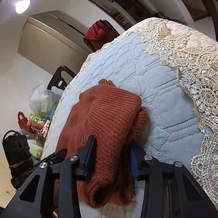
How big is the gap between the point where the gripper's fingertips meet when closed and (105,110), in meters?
0.039

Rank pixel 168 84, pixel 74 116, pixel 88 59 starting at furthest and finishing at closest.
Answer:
pixel 88 59, pixel 74 116, pixel 168 84

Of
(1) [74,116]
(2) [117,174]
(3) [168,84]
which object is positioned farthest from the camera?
(1) [74,116]

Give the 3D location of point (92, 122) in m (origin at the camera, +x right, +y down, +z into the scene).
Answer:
(-0.020, 0.017, 0.130)

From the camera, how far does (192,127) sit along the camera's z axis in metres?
0.073

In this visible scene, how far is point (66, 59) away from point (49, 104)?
1.974ft

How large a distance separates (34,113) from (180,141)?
1.254 meters

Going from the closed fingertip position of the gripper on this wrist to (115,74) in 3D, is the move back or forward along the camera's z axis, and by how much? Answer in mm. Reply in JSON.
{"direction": "forward", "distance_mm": 112}

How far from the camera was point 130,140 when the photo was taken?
10.5 cm

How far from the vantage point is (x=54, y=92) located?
1.014m

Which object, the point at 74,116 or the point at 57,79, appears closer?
the point at 74,116

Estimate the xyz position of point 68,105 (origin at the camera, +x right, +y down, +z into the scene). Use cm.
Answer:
(-18.4, -1.8, 44.2)

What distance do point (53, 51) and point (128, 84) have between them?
1288 mm

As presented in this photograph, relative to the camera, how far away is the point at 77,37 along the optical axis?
104.2 centimetres

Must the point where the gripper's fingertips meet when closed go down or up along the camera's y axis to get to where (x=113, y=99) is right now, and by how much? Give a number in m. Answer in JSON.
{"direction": "up", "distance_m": 0.054}

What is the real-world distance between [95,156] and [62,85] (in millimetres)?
1058

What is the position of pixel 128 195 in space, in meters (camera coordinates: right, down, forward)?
(0.020, 0.089, 0.078)

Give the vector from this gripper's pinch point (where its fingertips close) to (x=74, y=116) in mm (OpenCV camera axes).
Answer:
(-73, -26, 78)

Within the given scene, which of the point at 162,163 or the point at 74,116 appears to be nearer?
the point at 162,163

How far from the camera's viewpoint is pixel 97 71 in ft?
1.169

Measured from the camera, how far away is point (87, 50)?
1073mm

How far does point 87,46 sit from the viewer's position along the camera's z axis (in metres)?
1.028

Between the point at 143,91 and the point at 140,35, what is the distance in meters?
0.225

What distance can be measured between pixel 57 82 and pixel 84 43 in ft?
1.963

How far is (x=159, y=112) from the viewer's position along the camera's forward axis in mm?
111

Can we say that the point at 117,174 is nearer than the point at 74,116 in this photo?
Yes

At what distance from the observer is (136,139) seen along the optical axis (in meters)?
0.117
